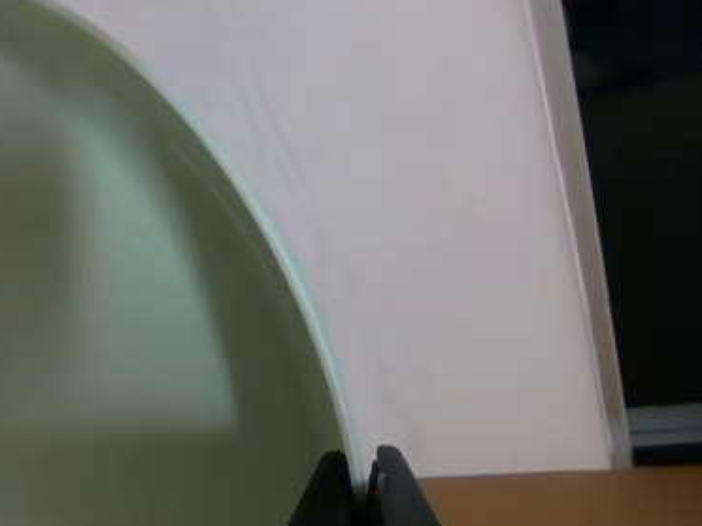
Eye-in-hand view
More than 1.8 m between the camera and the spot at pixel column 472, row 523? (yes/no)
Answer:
No.
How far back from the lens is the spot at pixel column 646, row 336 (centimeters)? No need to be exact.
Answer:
Approximately 66 cm.
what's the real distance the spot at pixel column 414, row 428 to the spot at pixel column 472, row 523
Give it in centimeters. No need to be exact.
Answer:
Estimated: 14 cm.
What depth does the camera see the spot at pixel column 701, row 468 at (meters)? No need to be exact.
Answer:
It's 0.73 m away.
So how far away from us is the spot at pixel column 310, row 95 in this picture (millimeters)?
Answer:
Estimated at 465 mm.
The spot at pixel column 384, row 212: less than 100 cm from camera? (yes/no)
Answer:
Yes.
